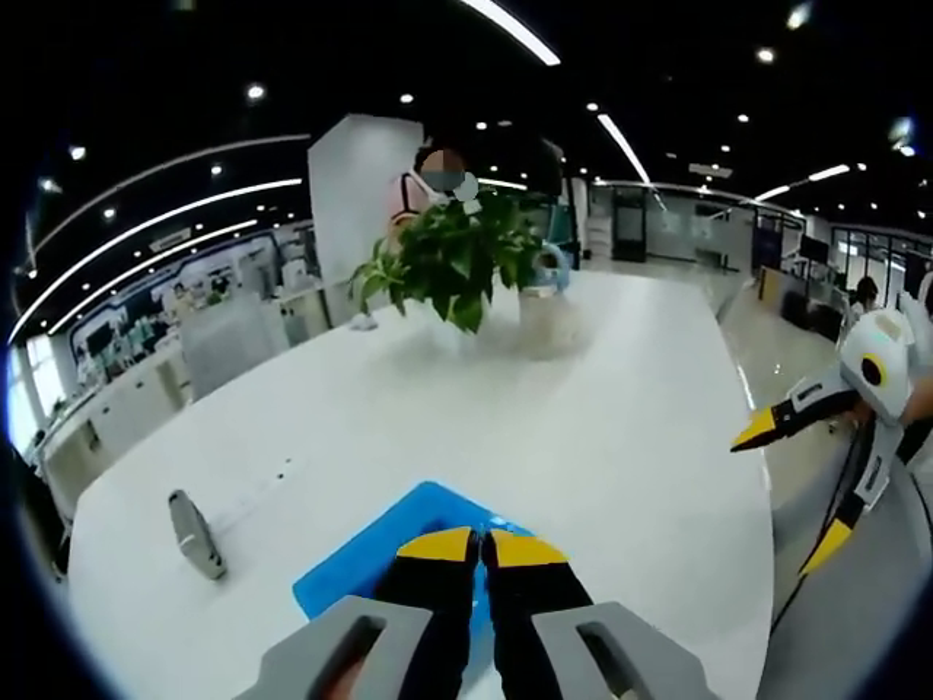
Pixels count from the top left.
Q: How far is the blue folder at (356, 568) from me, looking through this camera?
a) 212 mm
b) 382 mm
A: a) 212 mm
